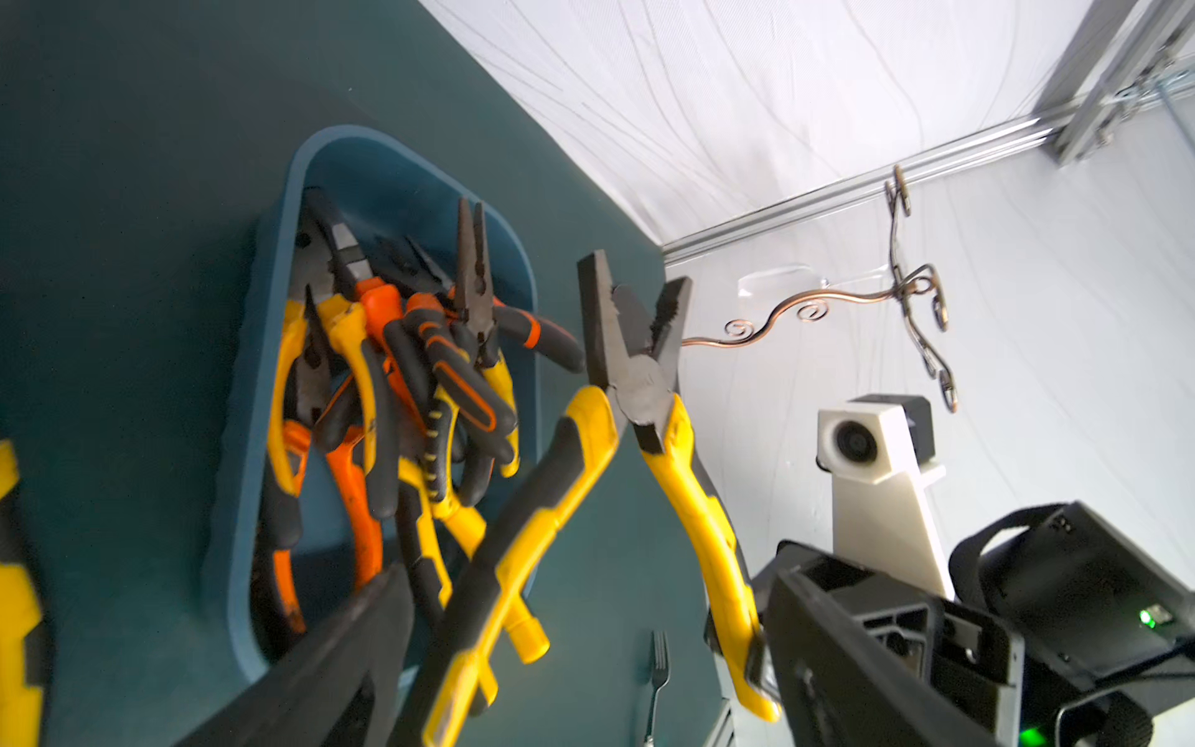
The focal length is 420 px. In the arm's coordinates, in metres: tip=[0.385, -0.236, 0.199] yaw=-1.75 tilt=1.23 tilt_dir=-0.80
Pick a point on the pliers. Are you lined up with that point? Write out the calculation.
Pliers: pixel (632, 377)
Spot straight below the gripper: (515, 593)
Error right in the image ≈ 0.018 m
Error up in the image ≈ 0.056 m
Image right, in the arm's axes = (cos(yaw), sin(yaw)) = (cos(-1.75), sin(-1.75)) = (-0.178, -0.984)
Image up, in the arm's axes = (-sin(yaw), cos(yaw)) = (0.984, -0.178)
Move = error right × image right + error up × image up = 0.018 × (-0.178, -0.984) + 0.056 × (0.984, -0.178) = (0.052, -0.028) m
New position = tip + move = (0.385, -0.236) + (0.052, -0.028) = (0.437, -0.264) m
Distance to move = √(0.052² + (-0.028)²) = 0.059 m
Lined up (within 0.02 m)? 0.059 ≥ 0.02, so no
